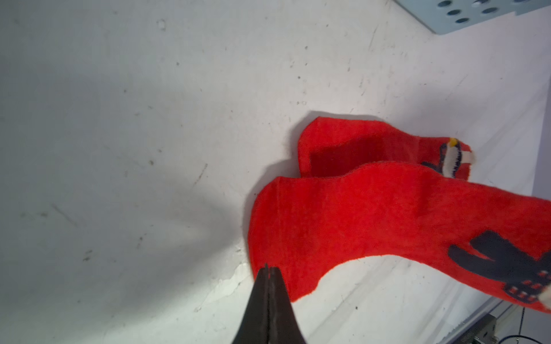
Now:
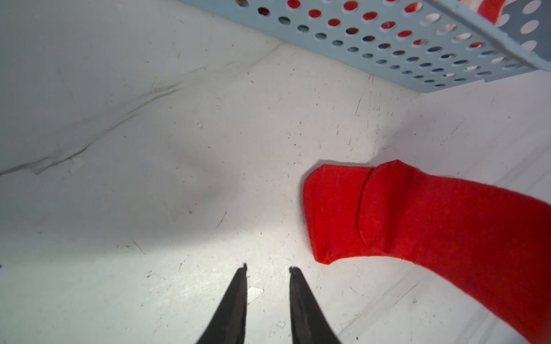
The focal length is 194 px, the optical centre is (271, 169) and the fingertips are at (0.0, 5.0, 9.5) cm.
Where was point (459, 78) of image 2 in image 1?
[490, 8]
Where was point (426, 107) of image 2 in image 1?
[439, 52]
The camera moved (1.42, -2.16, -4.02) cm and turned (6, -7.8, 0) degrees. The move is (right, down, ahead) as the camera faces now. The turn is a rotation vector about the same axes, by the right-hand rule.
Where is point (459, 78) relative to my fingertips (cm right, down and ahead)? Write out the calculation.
In image 1: (490, 8)
Lens distortion: small
Without the rotation = (490, 8) rotated by (-6, 7.8, 0) degrees = (537, 15)
Shift in x = 537 − 459 = 78 px
Pixels from centre = 537 − 271 = 266 px
Depth = (focal length × move right − pixels from centre × move ahead) / shift = (194 × 1.42 − 266 × (-4.02)) / 78 = (275.48 − (-1069.32)) / 78 = 1344.8 / 78 = 17.2 cm
Right of the camera ≈ 16.8 cm
Down from the camera ≈ -7.6 cm
From the fingertips = (right, down, depth) − fingertips = (16.8, -7.6, 17.2) − (0.0, 5.0, 9.5) = (16.8, -12.6, 7.7) cm
If I closed now, would that point be between the fingertips? no
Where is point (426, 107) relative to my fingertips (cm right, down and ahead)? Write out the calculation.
In image 1: (439, 52)
Lens distortion: small
Without the rotation = (439, 52) rotated by (-6, 7.8, 0) degrees = (479, 64)
Shift in x = 479 − 426 = 53 px
Pixels from centre = 479 − 271 = 208 px
Depth = (focal length × move right − pixels from centre × move ahead) / shift = (194 × 1.42 − 208 × (-4.02)) / 53 = (275.48 − (-836.16)) / 53 = 1111.64 / 53 = 21.0 cm
Right of the camera ≈ 16.9 cm
Down from the camera ≈ -6.3 cm
From the fingertips = (right, down, depth) − fingertips = (16.9, -6.3, 21.0) − (0.0, 5.0, 9.5) = (16.9, -11.3, 11.5) cm
If I closed now, would that point be between the fingertips? no
